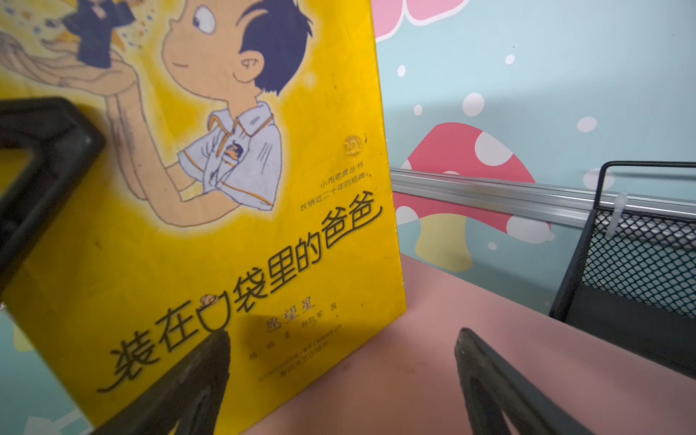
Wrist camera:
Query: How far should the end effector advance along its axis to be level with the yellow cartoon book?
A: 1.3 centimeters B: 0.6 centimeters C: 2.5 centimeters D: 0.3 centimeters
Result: C
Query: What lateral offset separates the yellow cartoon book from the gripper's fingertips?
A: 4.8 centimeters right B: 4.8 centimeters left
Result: B
